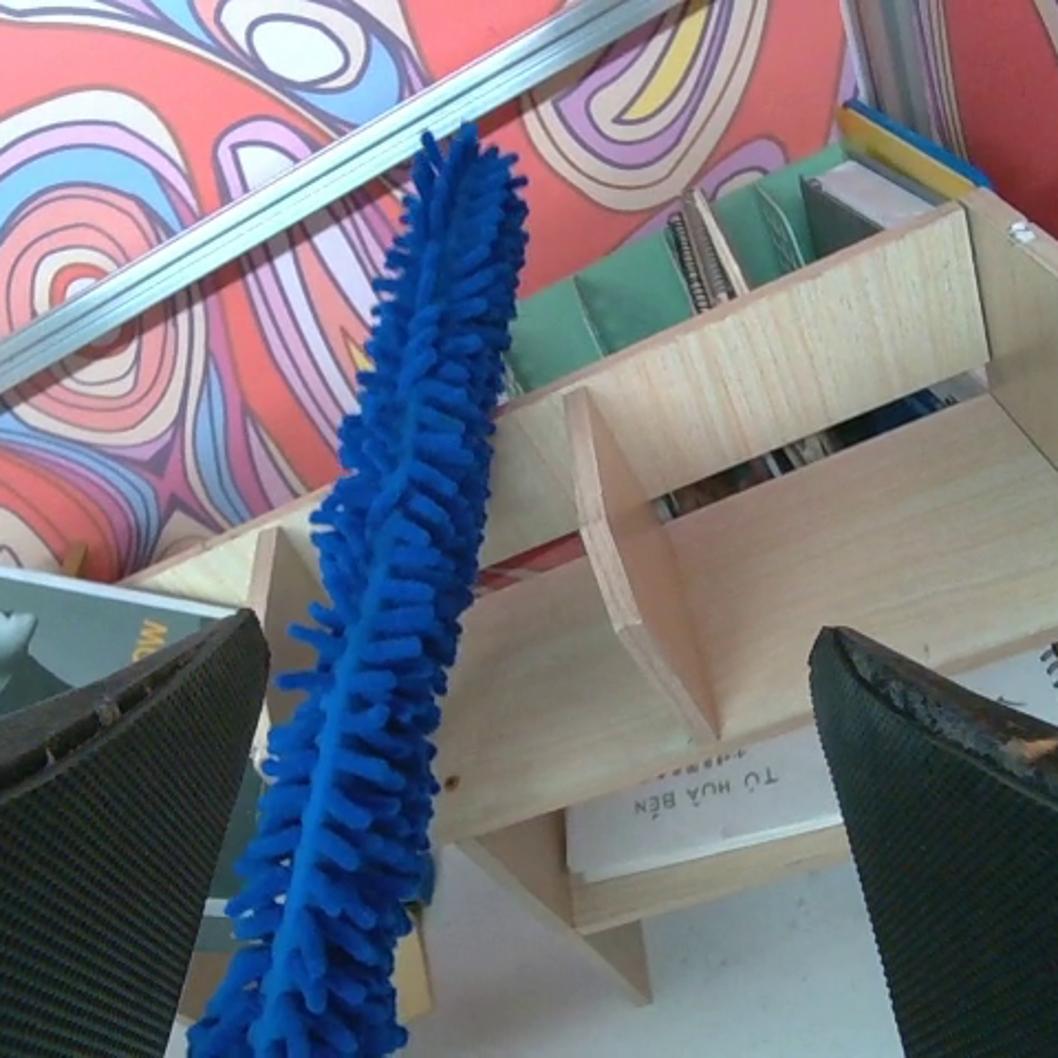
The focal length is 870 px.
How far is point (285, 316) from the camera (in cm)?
71.9
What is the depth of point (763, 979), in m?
0.541
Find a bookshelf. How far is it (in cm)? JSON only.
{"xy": [1012, 523], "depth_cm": 38.6}
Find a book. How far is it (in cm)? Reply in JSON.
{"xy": [765, 792], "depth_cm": 47.3}
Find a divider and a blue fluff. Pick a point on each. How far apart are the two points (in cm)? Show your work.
Divider: pixel (624, 538), depth ~ 36.1 cm
Blue fluff: pixel (336, 858), depth ~ 27.7 cm
Offset across the image ~ 14.2 cm
Depth offset = 36.1 - 27.7 = 8.4 cm
Straight-line distance = sqrt(offset across the image**2 + depth offset**2) = sqrt(14.2**2 + 8.4**2) = 16.5 cm
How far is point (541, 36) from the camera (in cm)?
57.3
